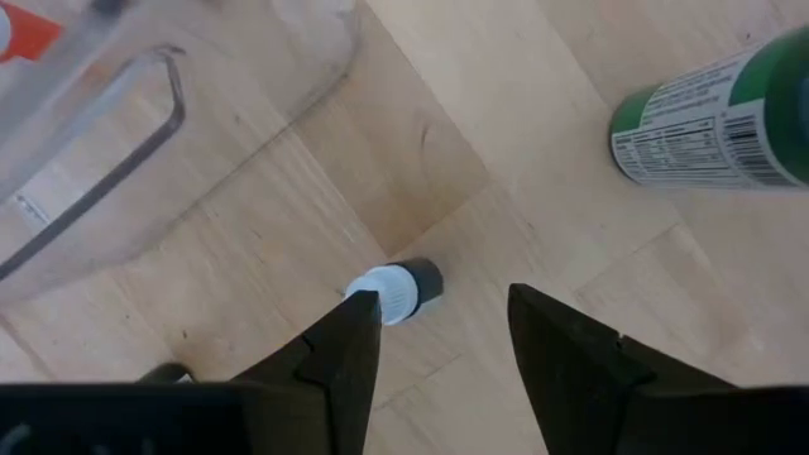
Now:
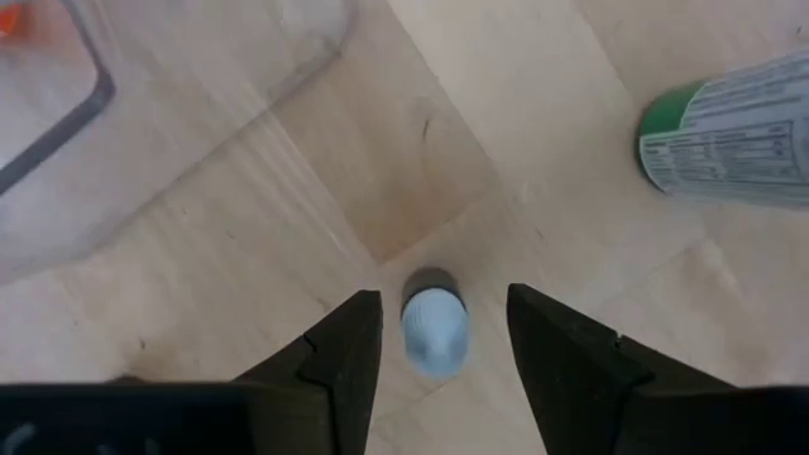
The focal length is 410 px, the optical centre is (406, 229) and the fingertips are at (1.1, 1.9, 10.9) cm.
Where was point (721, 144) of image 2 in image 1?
[668, 138]
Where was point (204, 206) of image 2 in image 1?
[234, 210]
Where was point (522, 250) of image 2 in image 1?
[515, 239]
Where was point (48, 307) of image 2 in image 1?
[104, 303]
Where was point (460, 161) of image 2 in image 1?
[455, 162]
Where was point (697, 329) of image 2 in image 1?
[676, 302]
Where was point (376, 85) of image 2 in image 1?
[379, 100]
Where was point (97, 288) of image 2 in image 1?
[145, 285]
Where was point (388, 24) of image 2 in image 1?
[388, 49]
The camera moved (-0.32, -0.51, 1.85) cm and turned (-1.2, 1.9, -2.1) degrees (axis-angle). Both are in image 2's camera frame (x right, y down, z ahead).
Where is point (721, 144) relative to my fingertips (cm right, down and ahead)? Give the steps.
In image 1: (668, 138)
Lens distortion: small
Without the rotation = (668, 138) rotated by (1.2, -1.9, 2.1) degrees = (654, 140)
Parallax in x = 654 - 721 = -67 px
Pixels from centre = 654 - 406 = 248 px
Depth = (focal length * move right - pixels from centre * move ahead) / parallax = (410 * (-0.32) - 248 * 1.85) / (-67) = (-131.2 - 458.8) / (-67) = -590 / (-67) = 8.8 cm
Right of the camera = (x - centre x) * depth / focal length = (721 - 406) * 8.8 / 410 = 6.8 cm
Down from the camera = (y - centre y) * depth / focal length = (144 - 229) * 8.8 / 410 = -1.8 cm
From the fingertips = (right, down, depth) - fingertips = (6.8, -1.8, 8.8) - (1.1, 1.9, 10.9) = (5.7, -3.7, -2.1) cm
Would closing now pinch that exact spot? no
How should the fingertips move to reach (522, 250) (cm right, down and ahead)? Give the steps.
In image 1: (515, 239)
Lens distortion: small
Without the rotation = (515, 239) rotated by (1.2, -1.9, 2.1) degrees = (500, 234)
Parallax in x = 500 - 522 = -22 px
Pixels from centre = 500 - 406 = 94 px
Depth = (focal length * move right - pixels from centre * move ahead) / parallax = (410 * (-0.32) - 94 * 1.85) / (-22) = (-131.2 - 173.9) / (-22) = -305.1 / (-22) = 13.9 cm
Right of the camera = (x - centre x) * depth / focal length = (522 - 406) * 13.9 / 410 = 3.9 cm
Down from the camera = (y - centre y) * depth / focal length = (250 - 229) * 13.9 / 410 = 0.7 cm
From the fingertips = (right, down, depth) - fingertips = (3.9, 0.7, 13.9) - (1.1, 1.9, 10.9) = (2.8, -1.2, 3.0) cm
Would closing now pinch that exact spot? no
